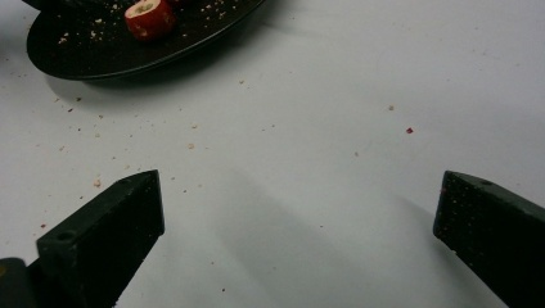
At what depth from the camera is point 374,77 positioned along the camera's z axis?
0.485ft

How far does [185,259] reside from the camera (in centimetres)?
11.5

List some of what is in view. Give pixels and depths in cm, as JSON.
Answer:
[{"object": "white table", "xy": [360, 96], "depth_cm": 14.3}, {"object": "round black slate plate", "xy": [70, 54], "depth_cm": 19.7}]

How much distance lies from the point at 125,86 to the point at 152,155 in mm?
72

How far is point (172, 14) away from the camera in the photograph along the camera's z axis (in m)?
0.194

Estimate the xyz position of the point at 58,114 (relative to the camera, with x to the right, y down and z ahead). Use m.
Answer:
(-0.145, -0.026, 0.189)

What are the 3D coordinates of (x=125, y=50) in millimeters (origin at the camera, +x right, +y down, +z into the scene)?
(-102, -71, 192)

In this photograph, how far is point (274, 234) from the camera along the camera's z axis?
113 millimetres

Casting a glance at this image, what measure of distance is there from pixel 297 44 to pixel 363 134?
0.081m

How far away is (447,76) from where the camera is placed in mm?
138

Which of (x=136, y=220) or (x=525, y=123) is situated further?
(x=525, y=123)

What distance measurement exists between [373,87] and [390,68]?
0.054 feet

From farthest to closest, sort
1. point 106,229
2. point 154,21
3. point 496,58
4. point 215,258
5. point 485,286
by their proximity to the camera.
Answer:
point 154,21 → point 496,58 → point 215,258 → point 485,286 → point 106,229

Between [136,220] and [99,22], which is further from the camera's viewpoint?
[99,22]

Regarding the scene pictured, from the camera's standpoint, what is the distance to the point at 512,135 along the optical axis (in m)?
0.115

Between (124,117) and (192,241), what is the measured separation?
100mm

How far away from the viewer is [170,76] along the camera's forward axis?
18.6cm

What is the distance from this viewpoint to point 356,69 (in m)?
0.153
